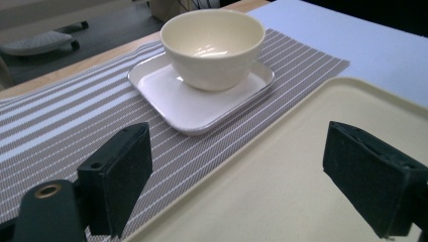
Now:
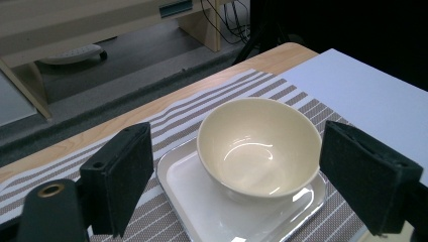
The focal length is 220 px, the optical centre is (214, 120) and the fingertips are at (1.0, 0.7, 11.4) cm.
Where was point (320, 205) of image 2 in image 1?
[268, 86]
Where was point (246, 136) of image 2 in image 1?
[206, 46]
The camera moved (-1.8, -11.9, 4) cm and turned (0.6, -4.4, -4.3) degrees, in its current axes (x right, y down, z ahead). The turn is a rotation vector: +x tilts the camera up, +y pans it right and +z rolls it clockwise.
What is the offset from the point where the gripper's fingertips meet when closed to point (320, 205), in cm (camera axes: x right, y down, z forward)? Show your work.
Match in image 1: (268, 86)
Lens distortion: small
Without the rotation = (268, 86) rotated by (-0.6, 4.4, 4.3) degrees = (289, 92)
Parallax in y = 92 − 205 = -113 px
Pixels from centre = 92 − 120 = -28 px
Depth = (focal length × move down − pixels from centre × move ahead) ÷ parallax = (220 × (-11.9) − (-28) × 4) ÷ (-113) = (-2618 − (-112)) ÷ (-113) = -2506 ÷ (-113) = 22.2 cm
Right of the camera = (x − centre x) × depth ÷ focal length = (320 − 214) × 22.2 ÷ 220 = 10.7 cm
Down from the camera = (y − centre y) × depth ÷ focal length = (205 − 120) × 22.2 ÷ 220 = 8.6 cm
Offset = (right, down, depth) − fingertips = (10.7, 8.6, 22.2) − (1.0, 0.7, 11.4) = (9.7, 7.9, 10.8) cm
Between the fingers? no
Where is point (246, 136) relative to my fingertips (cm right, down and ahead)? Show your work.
Match in image 1: (206, 46)
Lens distortion: small
Without the rotation = (206, 46) rotated by (-0.6, 4.4, 4.3) degrees = (228, 49)
Parallax in y = 49 − 136 = -87 px
Pixels from centre = 49 − 120 = -71 px
Depth = (focal length × move down − pixels from centre × move ahead) ÷ parallax = (220 × (-11.9) − (-71) × 4) ÷ (-87) = (-2618 − (-284)) ÷ (-87) = -2334 ÷ (-87) = 26.8 cm
Right of the camera = (x − centre x) × depth ÷ focal length = (246 − 214) × 26.8 ÷ 220 = 3.9 cm
Down from the camera = (y − centre y) × depth ÷ focal length = (136 − 120) × 26.8 ÷ 220 = 1.9 cm
Offset = (right, down, depth) − fingertips = (3.9, 1.9, 26.8) − (1.0, 0.7, 11.4) = (2.9, 1.2, 15.4) cm
Between the fingers? no
